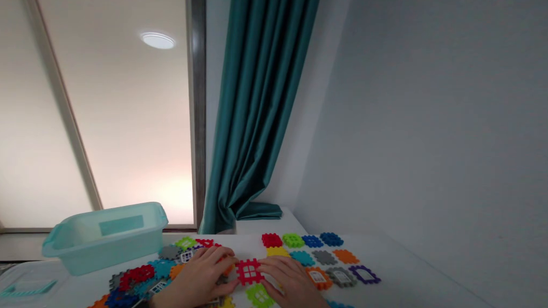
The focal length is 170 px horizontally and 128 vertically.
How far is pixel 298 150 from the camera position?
1194 mm

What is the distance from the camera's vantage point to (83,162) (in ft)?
2.79

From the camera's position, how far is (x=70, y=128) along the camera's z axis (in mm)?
770

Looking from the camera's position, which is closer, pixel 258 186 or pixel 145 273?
pixel 145 273

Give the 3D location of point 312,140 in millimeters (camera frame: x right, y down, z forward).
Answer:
(229, -108, 1182)

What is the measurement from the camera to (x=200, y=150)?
983mm

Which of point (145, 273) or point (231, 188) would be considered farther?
point (231, 188)

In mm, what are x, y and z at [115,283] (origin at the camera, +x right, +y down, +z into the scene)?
(-338, 378, 257)

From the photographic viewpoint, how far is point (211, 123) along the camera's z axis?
37.69 inches

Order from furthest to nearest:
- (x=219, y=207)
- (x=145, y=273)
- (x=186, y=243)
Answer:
(x=219, y=207) → (x=186, y=243) → (x=145, y=273)

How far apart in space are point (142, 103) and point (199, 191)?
40.01 inches

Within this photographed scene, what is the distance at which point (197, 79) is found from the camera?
0.87m

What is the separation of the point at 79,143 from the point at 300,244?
55.01 inches

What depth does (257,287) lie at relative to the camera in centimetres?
34.4

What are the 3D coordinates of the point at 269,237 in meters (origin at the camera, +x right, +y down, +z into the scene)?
(-0.010, 0.348, 0.509)

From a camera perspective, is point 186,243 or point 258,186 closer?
point 186,243

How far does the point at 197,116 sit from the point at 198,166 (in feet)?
1.33

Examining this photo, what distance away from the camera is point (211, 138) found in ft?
3.23

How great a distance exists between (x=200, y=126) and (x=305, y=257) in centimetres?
91.2

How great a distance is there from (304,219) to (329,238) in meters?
0.77

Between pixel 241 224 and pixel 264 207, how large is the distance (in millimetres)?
274

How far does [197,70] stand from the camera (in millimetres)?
856

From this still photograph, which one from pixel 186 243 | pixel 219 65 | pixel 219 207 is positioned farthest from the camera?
pixel 219 207
